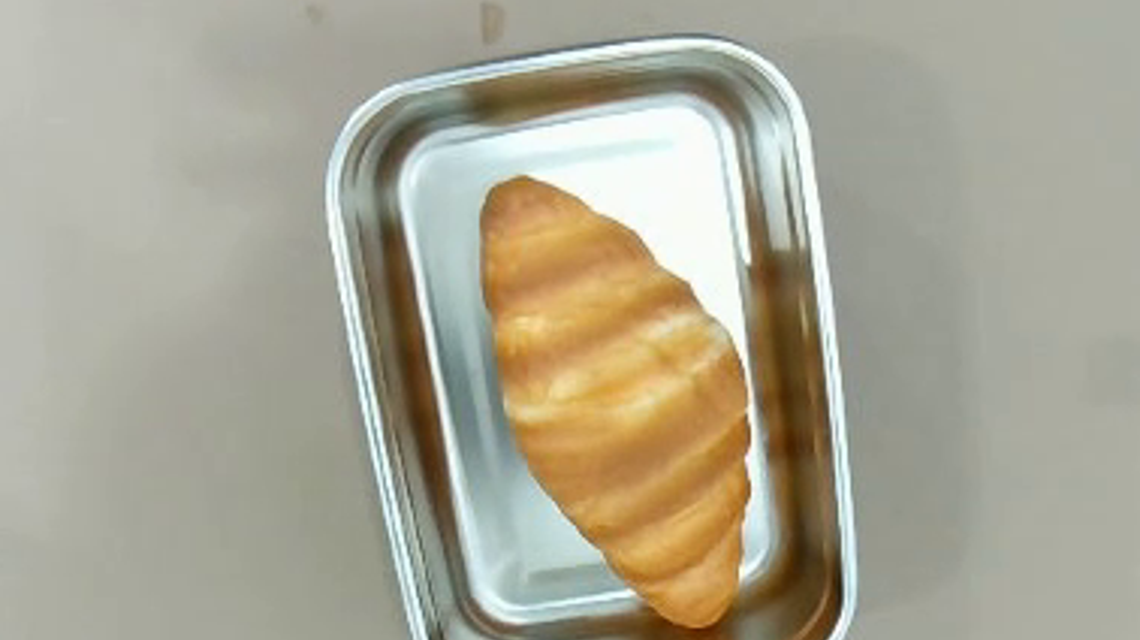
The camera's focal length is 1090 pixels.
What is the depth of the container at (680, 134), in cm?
30.8
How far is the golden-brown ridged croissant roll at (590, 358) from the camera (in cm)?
31.7
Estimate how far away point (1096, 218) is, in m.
0.33
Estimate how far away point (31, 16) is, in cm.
30.8
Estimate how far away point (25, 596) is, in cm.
35.9
